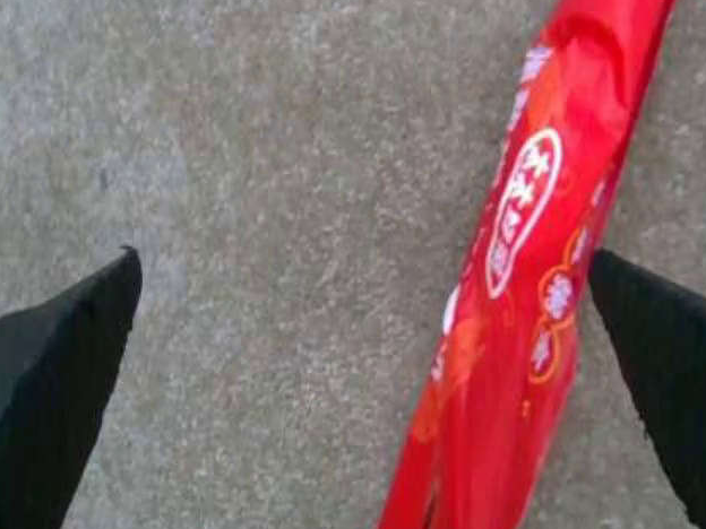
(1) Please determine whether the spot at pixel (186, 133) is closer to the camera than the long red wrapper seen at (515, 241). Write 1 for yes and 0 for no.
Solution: 0
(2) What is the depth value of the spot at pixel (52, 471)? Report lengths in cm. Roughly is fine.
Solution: 8 cm from the camera.
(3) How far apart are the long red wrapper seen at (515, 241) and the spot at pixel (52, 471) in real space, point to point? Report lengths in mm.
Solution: About 141 mm, straight-line.
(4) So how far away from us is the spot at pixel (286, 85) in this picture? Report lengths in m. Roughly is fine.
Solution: 0.28 m from the camera.
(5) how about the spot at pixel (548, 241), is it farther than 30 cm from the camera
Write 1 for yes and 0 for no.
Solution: 0
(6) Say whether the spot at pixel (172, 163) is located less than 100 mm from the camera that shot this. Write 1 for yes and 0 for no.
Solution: 0
